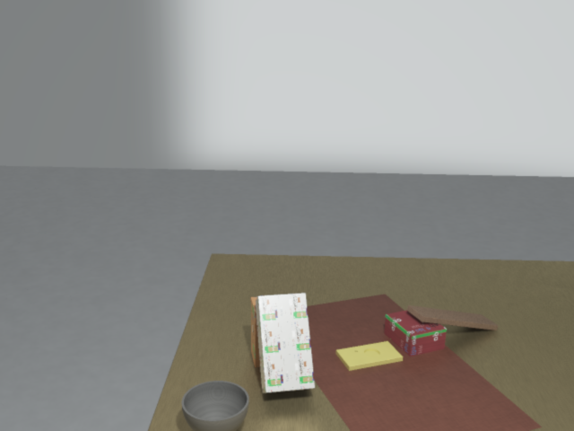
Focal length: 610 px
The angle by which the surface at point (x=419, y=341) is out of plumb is 0°.
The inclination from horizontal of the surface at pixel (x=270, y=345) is 55°.
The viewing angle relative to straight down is 72°.
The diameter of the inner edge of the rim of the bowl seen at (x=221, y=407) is 9.0 cm.
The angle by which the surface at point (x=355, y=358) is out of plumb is 90°.
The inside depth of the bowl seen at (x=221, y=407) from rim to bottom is 5.1 cm.
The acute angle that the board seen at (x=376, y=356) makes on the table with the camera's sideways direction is 19°.
